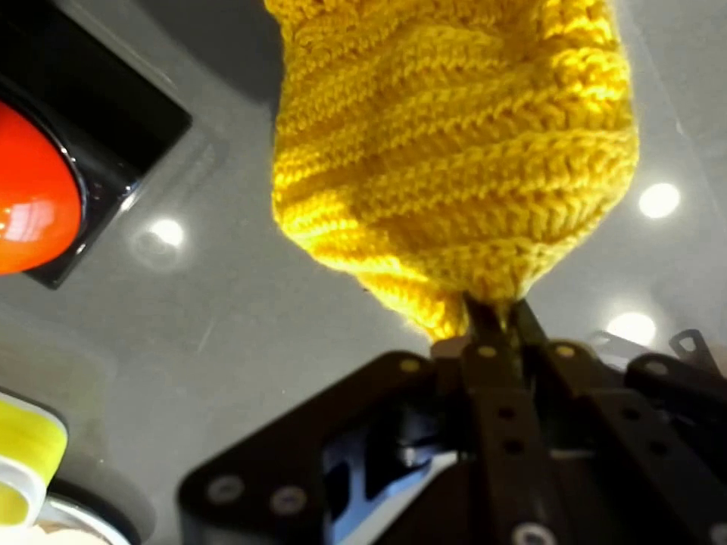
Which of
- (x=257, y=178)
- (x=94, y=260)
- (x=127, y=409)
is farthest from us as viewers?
(x=127, y=409)

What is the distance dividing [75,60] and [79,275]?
0.524 feet

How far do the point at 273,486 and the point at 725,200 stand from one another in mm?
323

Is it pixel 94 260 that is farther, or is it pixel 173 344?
pixel 173 344

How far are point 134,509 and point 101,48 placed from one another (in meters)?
0.44

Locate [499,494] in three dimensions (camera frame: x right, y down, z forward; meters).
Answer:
(0.018, 0.030, 0.074)

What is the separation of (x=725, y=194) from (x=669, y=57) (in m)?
0.09

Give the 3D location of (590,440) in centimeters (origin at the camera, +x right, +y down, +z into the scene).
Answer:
(4.1, 3.0, 9.7)

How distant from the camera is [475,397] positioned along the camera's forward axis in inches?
4.02

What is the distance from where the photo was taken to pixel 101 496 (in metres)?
0.55

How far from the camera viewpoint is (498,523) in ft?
0.23

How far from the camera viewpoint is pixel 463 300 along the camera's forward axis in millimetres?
158

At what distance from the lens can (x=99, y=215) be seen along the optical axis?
268 millimetres

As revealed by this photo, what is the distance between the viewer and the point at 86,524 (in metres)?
0.52

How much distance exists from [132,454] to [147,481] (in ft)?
0.13

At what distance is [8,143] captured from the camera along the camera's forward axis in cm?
23.5

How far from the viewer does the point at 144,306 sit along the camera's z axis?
400 mm

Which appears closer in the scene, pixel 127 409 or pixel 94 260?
pixel 94 260

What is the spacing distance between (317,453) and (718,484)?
60 mm

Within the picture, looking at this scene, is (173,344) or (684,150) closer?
(684,150)

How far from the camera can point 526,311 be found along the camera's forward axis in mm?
150

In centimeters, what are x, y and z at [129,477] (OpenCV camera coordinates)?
(-21.4, 18.8, 52.4)

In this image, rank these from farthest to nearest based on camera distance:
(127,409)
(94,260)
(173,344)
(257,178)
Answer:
(127,409), (173,344), (94,260), (257,178)
